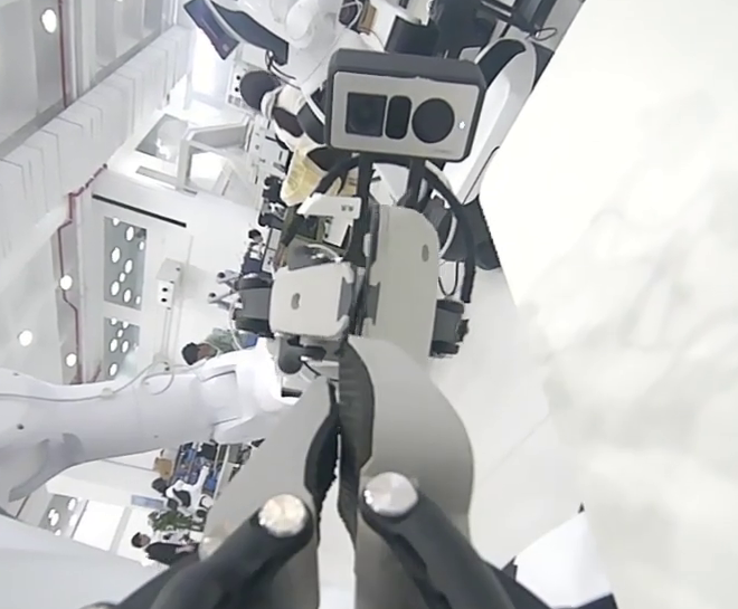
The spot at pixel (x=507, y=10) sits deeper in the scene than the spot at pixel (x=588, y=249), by 2.17 metres.
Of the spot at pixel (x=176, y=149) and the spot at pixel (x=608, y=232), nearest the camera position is the spot at pixel (x=608, y=232).
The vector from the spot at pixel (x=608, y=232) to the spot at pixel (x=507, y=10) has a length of 2.56 metres.
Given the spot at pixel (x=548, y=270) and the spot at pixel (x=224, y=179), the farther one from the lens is the spot at pixel (x=224, y=179).
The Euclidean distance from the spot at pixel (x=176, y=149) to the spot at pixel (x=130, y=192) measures 0.72 metres.
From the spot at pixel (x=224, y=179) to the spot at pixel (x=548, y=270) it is 5.58 metres.
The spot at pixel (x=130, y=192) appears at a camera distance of 5.49 metres.
